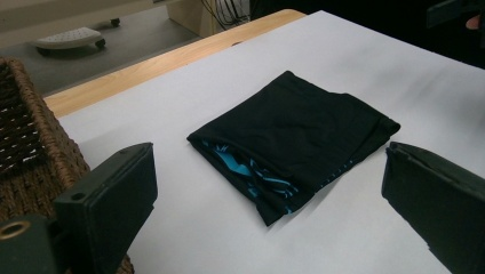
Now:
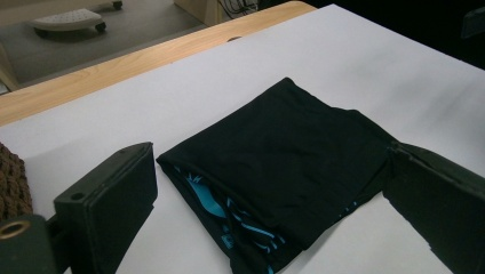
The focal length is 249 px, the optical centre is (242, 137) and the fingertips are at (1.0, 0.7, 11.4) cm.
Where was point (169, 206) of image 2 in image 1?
[201, 172]
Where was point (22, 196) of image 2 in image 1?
[85, 168]
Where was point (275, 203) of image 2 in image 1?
[288, 161]
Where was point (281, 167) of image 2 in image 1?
[290, 137]
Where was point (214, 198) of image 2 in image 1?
[238, 162]
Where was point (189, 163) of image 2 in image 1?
[217, 136]
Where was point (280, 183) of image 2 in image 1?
[291, 147]
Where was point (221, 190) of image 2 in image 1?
[245, 153]
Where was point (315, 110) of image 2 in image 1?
[313, 94]
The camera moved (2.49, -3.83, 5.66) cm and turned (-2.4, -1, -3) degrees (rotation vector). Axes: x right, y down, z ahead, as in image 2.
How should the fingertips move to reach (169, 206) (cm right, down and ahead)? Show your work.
Match in image 1: (201, 172)
Lens distortion: small
Corrected for the turn = (201, 172) rotated by (2.4, 1, 3) degrees = (204, 159)
Shift in y = 159 - 206 = -47 px
Pixels from centre = 159 - 137 = 22 px
Depth = (focal length * move down - pixels from centre * move ahead) / shift = (249 * (-3.83) - 22 * 5.66) / (-47) = (-953.67 - 124.52) / (-47) = -1078.19 / (-47) = 22.9 cm
Right of the camera = (x - centre x) * depth / focal length = (169 - 242) * 22.9 / 249 = -6.7 cm
Down from the camera = (y - centre y) * depth / focal length = (206 - 137) * 22.9 / 249 = 6.3 cm
From the fingertips = (right, down, depth) - fingertips = (-6.7, 6.3, 22.9) - (1.0, 0.7, 11.4) = (-7.7, 5.6, 11.5) cm
Between the fingers? no
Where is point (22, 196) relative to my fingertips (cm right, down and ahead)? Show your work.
Match in image 1: (85, 168)
Lens distortion: small
Corrected for the turn = (85, 168) rotated by (2.4, 1, 3) degrees = (90, 149)
Shift in x = 90 - 22 = 68 px
Pixels from centre = 90 - 242 = -152 px
Depth = (focal length * move right - pixels from centre * move ahead) / shift = (249 * 2.49 - (-152) * 5.66) / 68 = (620.01 - (-860.32)) / 68 = 1480.33 / 68 = 21.8 cm
Right of the camera ≈ -19.5 cm
Down from the camera ≈ 5.3 cm
From the fingertips = (right, down, depth) - fingertips = (-19.5, 5.3, 21.8) - (1.0, 0.7, 11.4) = (-20.5, 4.6, 10.4) cm
Between the fingers? no
